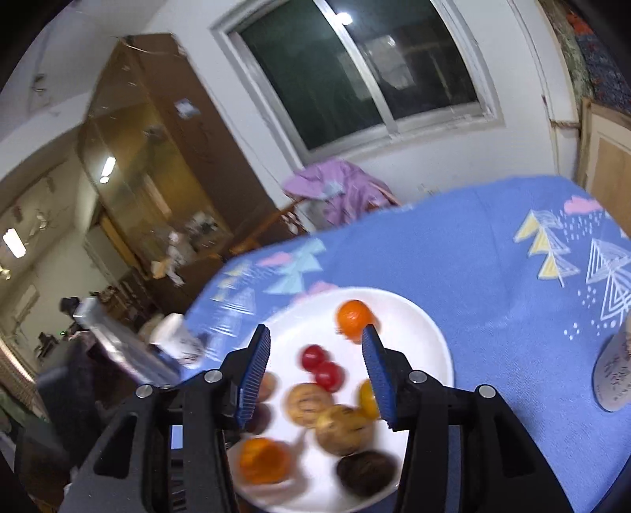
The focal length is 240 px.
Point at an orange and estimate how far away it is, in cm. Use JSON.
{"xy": [355, 316], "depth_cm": 24.3}
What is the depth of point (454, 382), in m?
0.177
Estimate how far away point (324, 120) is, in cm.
119.0
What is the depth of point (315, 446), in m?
0.182
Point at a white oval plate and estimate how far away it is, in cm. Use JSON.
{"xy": [397, 314], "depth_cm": 23.9}
